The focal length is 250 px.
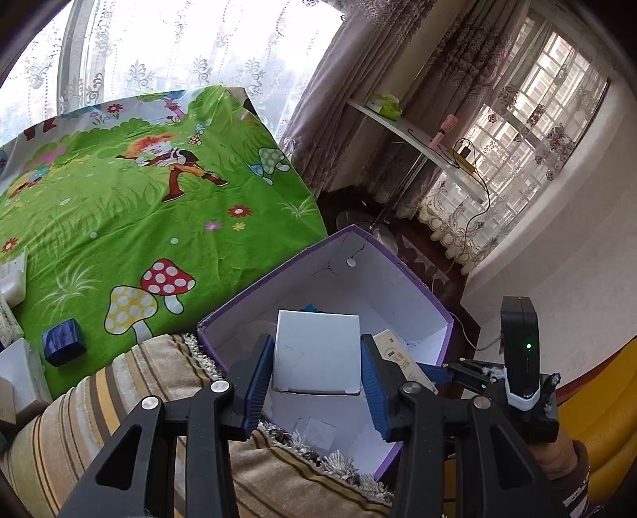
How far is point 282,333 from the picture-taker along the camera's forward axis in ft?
0.359

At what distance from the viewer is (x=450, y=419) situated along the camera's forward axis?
2.38 inches

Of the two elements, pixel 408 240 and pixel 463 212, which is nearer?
pixel 463 212

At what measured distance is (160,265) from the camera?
0.238 metres

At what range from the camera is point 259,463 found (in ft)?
0.367

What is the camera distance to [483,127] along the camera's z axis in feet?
3.464

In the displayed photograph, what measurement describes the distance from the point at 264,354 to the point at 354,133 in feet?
4.202

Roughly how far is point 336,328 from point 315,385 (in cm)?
2.9

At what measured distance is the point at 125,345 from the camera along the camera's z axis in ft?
0.572

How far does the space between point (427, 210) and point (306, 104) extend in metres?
1.148

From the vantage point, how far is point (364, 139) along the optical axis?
1.244 meters

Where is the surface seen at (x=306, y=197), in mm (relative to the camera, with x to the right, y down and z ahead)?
(-13, -130, 397)

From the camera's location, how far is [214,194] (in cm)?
33.4

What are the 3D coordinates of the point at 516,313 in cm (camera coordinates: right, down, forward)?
(12.8, 2.4, 11.5)

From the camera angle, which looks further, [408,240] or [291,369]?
[408,240]

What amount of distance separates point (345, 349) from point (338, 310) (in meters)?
0.320

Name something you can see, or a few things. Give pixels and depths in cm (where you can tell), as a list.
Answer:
- small pale grey box [317, 351]: 10.7 cm
- purple storage box [415, 282]: 38.3 cm
- dark blue box [62, 347]
- green cartoon cloth [120, 207]: 25.4 cm
